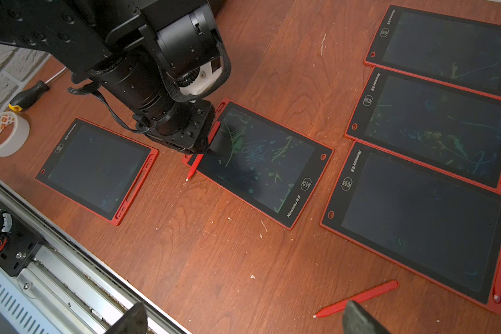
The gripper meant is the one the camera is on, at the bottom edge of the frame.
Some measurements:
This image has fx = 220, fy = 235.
(1) Camera view: the stylus at (391, 285) left or right of the gripper? Tell me briefly.
Solution: Right, judging by the image.
(2) Still short of the dark writing tablet at (435, 223) after the jaws advance 13 centimeters straight ahead?
Solution: Yes
(3) How far do the fingertips need to slide left or right to match up with the dark writing tablet at (435, 223)? Tell me briefly.
Solution: Roughly 25.4 centimeters to the right.
